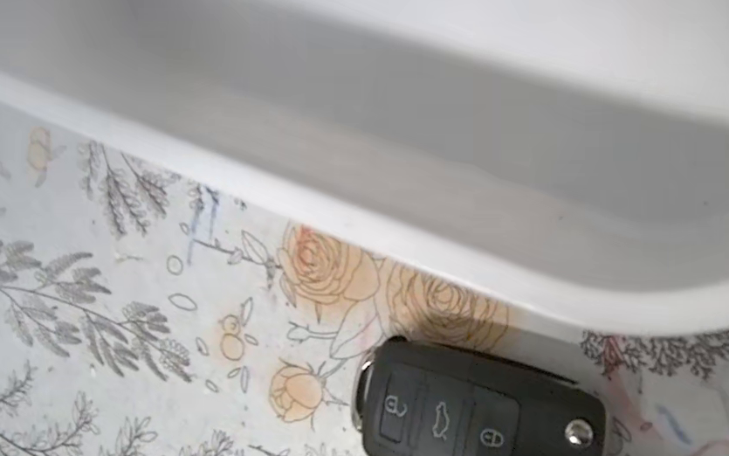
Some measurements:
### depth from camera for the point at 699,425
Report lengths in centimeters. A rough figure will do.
Around 12 cm.

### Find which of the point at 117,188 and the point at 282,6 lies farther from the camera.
My answer is the point at 117,188.

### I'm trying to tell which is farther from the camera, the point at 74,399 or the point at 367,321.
Probably the point at 74,399.

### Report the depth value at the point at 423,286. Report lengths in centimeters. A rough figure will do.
16 cm or so.

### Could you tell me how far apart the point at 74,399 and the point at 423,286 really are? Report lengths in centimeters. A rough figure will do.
It comes to 14 cm.

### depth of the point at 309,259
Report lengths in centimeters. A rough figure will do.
I'd say 19 cm.

